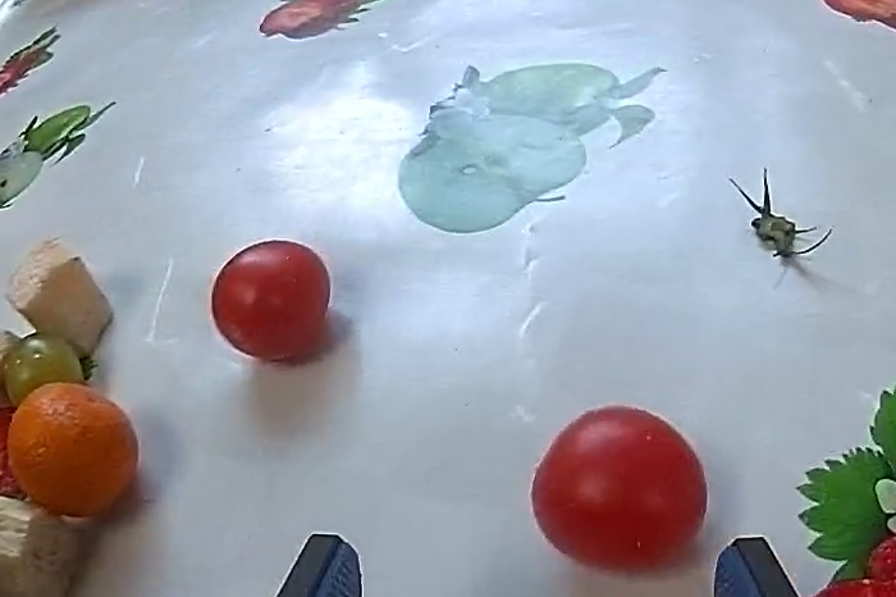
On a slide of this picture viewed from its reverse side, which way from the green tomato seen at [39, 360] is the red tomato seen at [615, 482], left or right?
Left.
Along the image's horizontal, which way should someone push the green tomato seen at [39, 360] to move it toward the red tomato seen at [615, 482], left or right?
Right.
